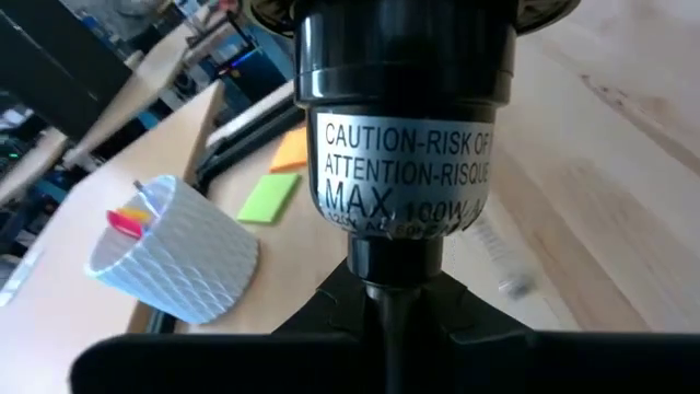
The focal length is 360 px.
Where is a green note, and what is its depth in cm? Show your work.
Position in the image: (266, 201)
Edges: (253, 223), (283, 173)
Span in the image = sqrt((283 - 253)**2 + (223 - 173)**2) = 58 px
Real span ~ 7.9 cm
Distance from the camera = focal length * real span / span in the image = 360 * 7.9 / 58 = 49.0 cm
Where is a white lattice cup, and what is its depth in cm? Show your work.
Position in the image: (183, 268)
Edges: (150, 303), (208, 201)
Span in the image = sqrt((208 - 150)**2 + (303 - 201)**2) = 117 px
Real span ~ 11.3 cm
Distance from the camera = focal length * real span / span in the image = 360 * 11.3 / 117 = 34.8 cm
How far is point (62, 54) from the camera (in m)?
2.255
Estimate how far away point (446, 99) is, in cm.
6.1
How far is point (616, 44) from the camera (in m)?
0.320
